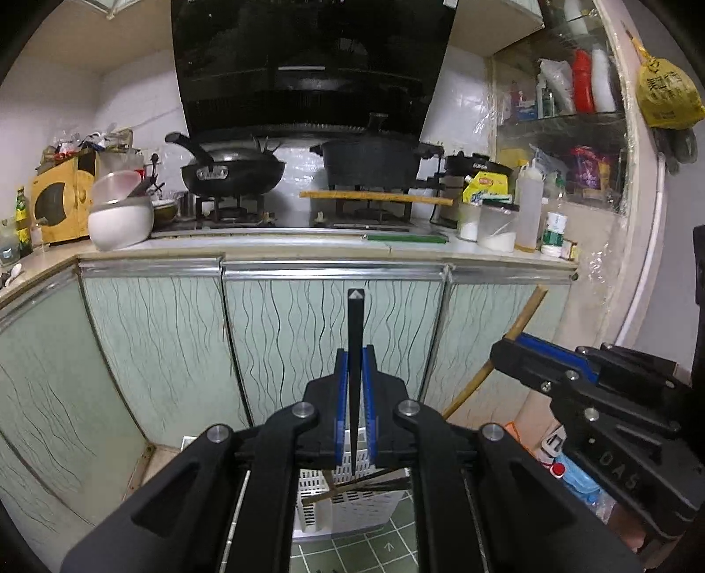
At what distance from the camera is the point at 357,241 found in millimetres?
540

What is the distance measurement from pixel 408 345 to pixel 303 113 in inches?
32.77

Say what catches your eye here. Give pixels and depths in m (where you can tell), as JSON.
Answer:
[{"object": "white slotted utensil holder", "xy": [353, 498], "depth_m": 0.216}, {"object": "green tiled floor", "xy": [370, 556]}, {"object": "black chopstick", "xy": [355, 326], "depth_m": 0.109}, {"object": "dark pot", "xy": [375, 161], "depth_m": 0.648}, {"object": "pale green cabinet doors", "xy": [154, 344], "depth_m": 0.524}, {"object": "wok", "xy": [234, 170], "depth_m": 0.582}]

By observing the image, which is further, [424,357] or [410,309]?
[424,357]

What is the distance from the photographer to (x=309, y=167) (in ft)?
3.128

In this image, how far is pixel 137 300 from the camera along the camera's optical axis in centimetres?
47.8

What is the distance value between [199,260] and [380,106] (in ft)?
2.523

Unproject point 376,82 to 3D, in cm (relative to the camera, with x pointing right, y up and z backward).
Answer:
(8.0, 68.7, -69.1)

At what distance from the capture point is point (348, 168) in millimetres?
676

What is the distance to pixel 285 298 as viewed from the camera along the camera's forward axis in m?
0.520

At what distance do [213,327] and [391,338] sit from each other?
0.388 meters

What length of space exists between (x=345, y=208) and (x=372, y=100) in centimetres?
41.5

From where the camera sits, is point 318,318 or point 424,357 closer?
point 318,318

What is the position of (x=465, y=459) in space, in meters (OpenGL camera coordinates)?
(0.033, -0.049, -0.063)

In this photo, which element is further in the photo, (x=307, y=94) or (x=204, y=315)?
(x=307, y=94)

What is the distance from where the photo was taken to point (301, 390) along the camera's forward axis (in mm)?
611

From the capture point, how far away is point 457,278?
52.7 centimetres

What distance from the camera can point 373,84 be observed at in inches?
27.53
